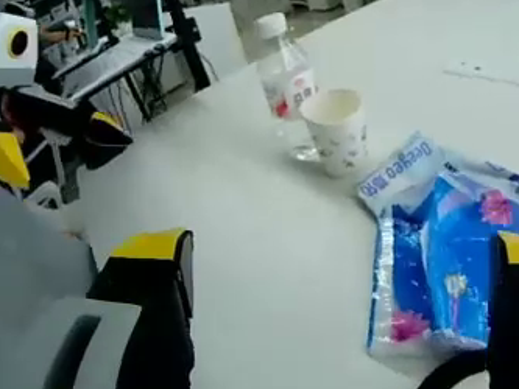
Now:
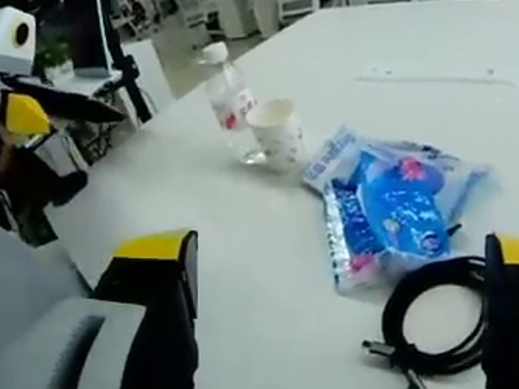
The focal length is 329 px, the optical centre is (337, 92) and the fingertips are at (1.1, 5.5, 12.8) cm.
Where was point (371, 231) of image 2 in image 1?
[428, 288]
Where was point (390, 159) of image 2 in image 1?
[470, 191]
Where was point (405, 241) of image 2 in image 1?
[467, 314]
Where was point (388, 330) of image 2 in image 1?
out of view
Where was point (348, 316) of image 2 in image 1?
[375, 386]
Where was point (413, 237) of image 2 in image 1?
[478, 310]
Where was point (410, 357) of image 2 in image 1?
out of view
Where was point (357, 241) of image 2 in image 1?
[407, 296]
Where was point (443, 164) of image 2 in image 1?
out of view
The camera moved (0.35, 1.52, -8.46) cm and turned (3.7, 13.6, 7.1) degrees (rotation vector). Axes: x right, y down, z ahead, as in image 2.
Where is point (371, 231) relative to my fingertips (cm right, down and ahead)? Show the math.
In image 1: (428, 288)
Lens distortion: too large to triangulate
Estimated depth ≈ 25.9 cm
Right of the camera ≈ 2.9 cm
Down from the camera ≈ 11.7 cm
From the fingertips = (right, down, depth) - fingertips = (2.9, 11.7, 25.9) - (1.1, 5.5, 12.8) = (1.8, 6.2, 13.1) cm
Would the fingertips close on that exact spot? no
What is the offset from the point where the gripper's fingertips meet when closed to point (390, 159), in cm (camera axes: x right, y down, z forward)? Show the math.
In image 1: (470, 191)
Lens distortion: too large to triangulate
Estimated depth ≈ 34.5 cm
Right of the camera ≈ 5.7 cm
Down from the camera ≈ 7.2 cm
From the fingertips = (right, down, depth) - fingertips = (5.7, 7.2, 34.5) - (1.1, 5.5, 12.8) = (4.6, 1.7, 21.7) cm
Would the fingertips close on that exact spot? no
